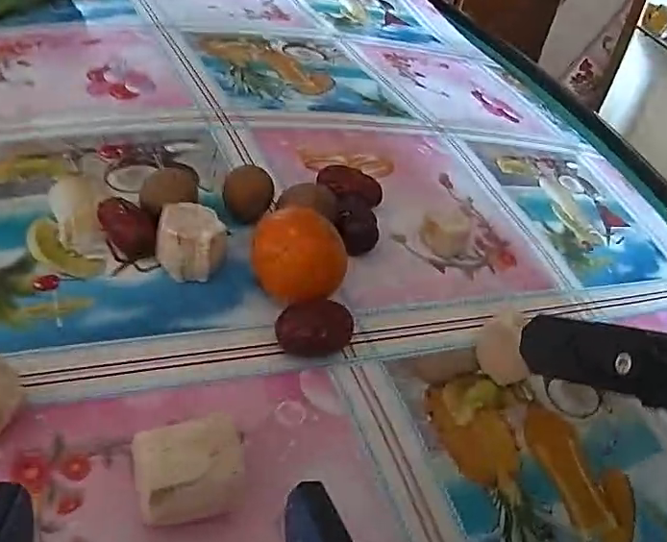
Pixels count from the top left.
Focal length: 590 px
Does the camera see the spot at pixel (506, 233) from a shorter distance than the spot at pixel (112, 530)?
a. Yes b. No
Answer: b.
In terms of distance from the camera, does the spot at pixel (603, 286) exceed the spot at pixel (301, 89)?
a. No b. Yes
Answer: a.
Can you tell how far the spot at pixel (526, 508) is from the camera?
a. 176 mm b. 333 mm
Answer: a.
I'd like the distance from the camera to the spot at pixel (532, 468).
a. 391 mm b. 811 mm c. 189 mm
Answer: c.
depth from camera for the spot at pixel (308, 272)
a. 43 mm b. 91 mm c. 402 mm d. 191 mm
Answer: d.
